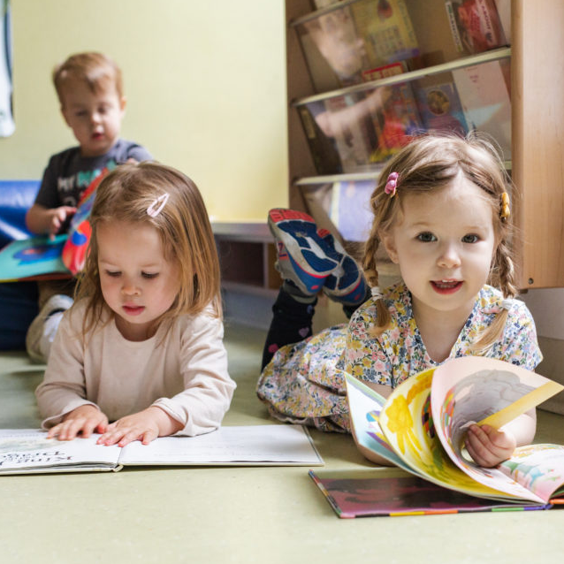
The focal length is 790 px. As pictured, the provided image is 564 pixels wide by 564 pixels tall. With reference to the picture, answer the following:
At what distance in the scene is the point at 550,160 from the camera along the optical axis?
4.90 ft

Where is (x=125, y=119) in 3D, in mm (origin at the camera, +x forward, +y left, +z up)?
(3517, 691, 718)

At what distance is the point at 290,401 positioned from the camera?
5.06 feet

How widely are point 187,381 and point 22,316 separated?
1371 millimetres

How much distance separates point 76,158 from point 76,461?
186 cm

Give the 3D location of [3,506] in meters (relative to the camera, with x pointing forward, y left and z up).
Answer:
(1.02, 0.36, -0.29)

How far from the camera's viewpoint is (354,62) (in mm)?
2220

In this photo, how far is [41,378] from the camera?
2.09 meters

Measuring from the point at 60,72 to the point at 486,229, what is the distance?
2.09 meters

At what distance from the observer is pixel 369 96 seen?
84.4 inches

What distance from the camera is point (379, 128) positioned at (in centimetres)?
215

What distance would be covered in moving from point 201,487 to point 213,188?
269 centimetres

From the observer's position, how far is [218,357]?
4.76 ft

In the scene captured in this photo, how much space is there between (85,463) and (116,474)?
0.16 ft

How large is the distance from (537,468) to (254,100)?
2.92 m

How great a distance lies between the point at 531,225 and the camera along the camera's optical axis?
149 centimetres

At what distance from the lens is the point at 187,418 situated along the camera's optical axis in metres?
1.33

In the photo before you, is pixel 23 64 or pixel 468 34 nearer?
pixel 468 34

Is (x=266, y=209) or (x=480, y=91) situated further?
(x=266, y=209)

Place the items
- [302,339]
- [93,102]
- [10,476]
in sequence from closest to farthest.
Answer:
[10,476] → [302,339] → [93,102]

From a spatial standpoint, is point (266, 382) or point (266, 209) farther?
point (266, 209)

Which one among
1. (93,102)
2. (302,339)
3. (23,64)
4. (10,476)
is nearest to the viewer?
(10,476)

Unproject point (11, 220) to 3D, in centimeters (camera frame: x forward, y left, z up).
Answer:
(290, 99, 22)
